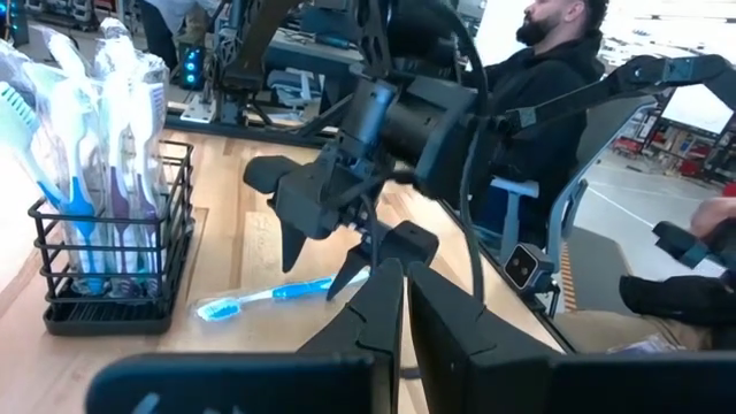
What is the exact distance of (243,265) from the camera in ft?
1.229

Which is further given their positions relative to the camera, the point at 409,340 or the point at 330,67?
the point at 330,67

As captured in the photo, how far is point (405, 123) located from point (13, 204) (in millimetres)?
400

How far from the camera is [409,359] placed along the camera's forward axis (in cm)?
31.9

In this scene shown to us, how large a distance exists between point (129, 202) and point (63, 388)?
0.402 feet

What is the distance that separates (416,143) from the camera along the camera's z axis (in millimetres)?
250

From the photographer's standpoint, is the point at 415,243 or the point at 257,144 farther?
the point at 257,144

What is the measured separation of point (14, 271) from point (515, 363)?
0.398m

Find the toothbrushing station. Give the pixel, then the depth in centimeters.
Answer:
(109, 235), 24.7 centimeters

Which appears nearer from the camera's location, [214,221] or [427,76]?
[427,76]

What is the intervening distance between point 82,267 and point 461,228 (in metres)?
0.457

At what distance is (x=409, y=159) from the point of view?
262mm

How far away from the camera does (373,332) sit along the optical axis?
0.209 feet

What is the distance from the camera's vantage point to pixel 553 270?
0.430 m

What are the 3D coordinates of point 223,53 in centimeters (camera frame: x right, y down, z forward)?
(-24.3, -25.8, 60.9)

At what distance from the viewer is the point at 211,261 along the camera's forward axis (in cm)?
36.8

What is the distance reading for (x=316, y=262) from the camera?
40.9 centimetres

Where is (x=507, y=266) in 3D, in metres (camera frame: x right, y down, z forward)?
(0.169, 0.069, 0.459)
